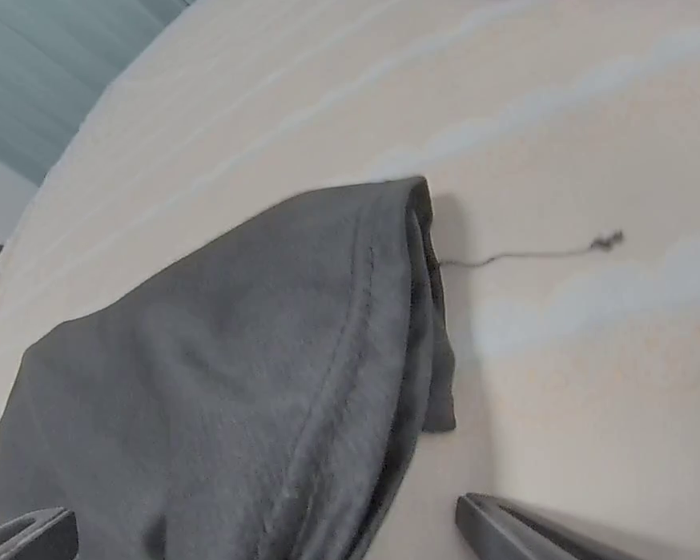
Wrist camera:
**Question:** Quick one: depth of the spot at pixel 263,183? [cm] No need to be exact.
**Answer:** From the viewpoint of this photo, the spot at pixel 263,183 is 21 cm away.

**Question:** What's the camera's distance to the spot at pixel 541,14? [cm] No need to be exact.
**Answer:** The estimated depth of the spot at pixel 541,14 from the camera is 16 cm.

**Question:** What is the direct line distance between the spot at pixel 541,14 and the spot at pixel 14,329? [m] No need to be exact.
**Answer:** The spot at pixel 541,14 and the spot at pixel 14,329 are 0.57 m apart.

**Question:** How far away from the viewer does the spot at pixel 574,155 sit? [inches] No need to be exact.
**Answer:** The distance from the camera to the spot at pixel 574,155 is 5 in.

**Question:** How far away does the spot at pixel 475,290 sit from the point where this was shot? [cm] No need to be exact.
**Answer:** The distance between the lens and the spot at pixel 475,290 is 12 cm.

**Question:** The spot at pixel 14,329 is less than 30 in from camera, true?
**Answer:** yes

